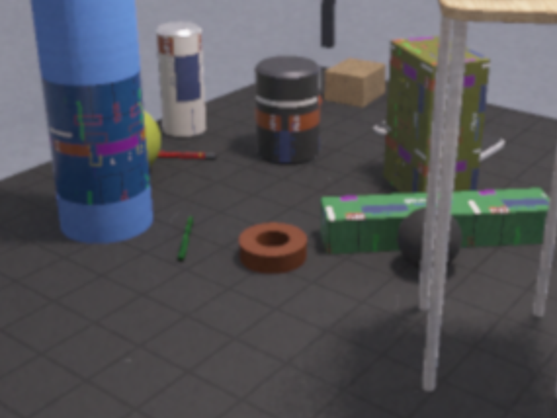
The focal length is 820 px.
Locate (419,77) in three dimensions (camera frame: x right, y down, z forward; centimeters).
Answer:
(13.7, -12.8, 78.6)

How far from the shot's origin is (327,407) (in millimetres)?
566

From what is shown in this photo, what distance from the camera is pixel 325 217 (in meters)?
0.75

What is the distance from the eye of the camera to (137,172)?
0.77 meters

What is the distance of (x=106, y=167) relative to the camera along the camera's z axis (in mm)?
743

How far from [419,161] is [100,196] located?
0.31 m

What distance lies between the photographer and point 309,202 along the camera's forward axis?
0.85 m

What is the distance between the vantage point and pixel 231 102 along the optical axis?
3.705 ft

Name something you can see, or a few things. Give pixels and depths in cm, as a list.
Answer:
- bottle [90,77]: 70.4 cm
- can [180,79]: 97.2 cm
- box [354,83]: 110.0 cm

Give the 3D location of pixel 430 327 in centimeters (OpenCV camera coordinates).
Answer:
(10.4, 8.0, 55.7)

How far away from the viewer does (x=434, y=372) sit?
0.57m

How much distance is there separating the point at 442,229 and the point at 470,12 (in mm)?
142

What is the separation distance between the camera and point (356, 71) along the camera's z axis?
1.11m
